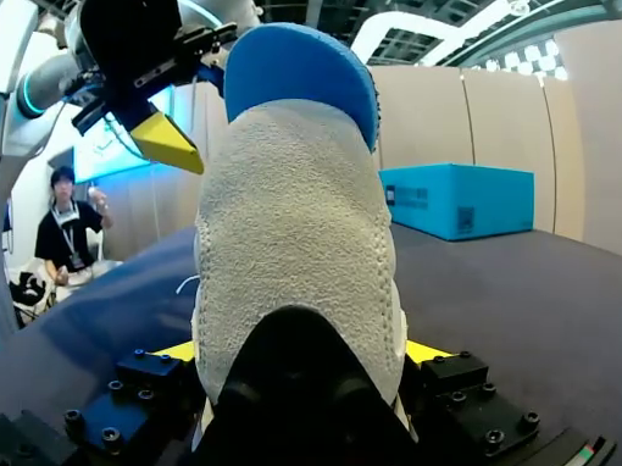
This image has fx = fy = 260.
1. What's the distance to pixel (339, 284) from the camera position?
7.0 cm.
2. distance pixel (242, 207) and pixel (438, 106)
217.9 cm.
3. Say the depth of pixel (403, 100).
175.6 cm.
